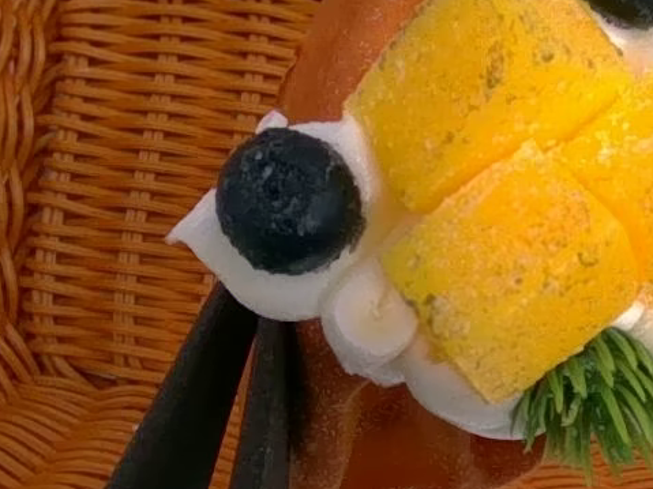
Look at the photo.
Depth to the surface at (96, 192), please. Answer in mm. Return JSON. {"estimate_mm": 257}
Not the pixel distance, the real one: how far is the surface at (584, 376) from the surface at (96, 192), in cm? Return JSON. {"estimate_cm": 19.0}
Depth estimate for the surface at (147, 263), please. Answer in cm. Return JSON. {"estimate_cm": 25.6}
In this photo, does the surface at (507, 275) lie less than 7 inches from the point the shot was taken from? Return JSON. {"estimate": true}
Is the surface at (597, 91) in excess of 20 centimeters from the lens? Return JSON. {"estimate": false}
